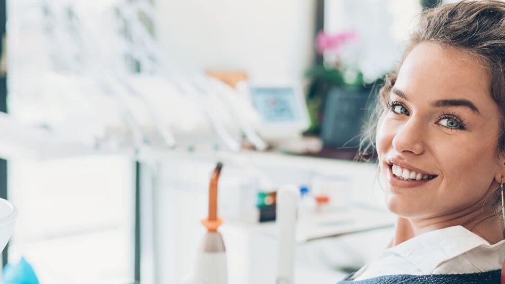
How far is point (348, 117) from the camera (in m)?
2.748
